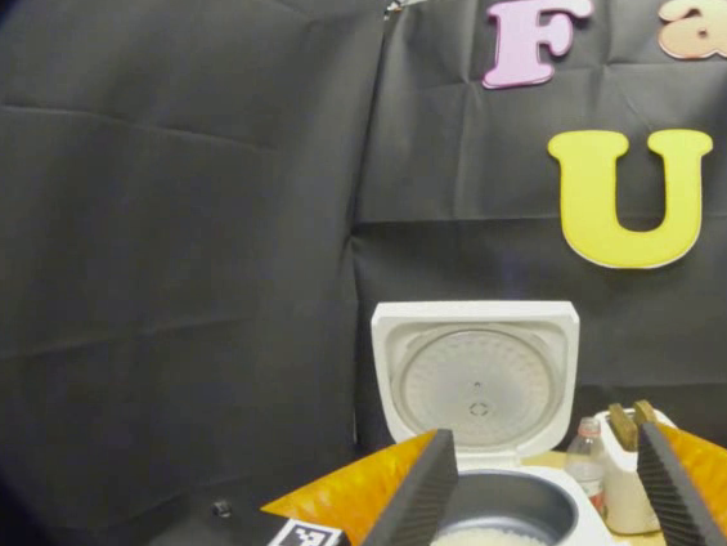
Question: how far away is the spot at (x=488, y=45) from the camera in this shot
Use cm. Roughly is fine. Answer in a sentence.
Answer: The spot at (x=488, y=45) is at a depth of 97 cm.

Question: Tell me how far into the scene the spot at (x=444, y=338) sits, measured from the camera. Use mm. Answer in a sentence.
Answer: The range from the camera to the spot at (x=444, y=338) is 509 mm.

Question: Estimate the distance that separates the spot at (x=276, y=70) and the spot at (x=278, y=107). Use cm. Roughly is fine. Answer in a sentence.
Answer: Going straight from the spot at (x=276, y=70) to the spot at (x=278, y=107) covers 11 cm.

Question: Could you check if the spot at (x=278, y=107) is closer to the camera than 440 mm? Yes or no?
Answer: no

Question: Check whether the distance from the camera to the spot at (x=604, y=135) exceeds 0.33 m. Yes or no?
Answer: yes

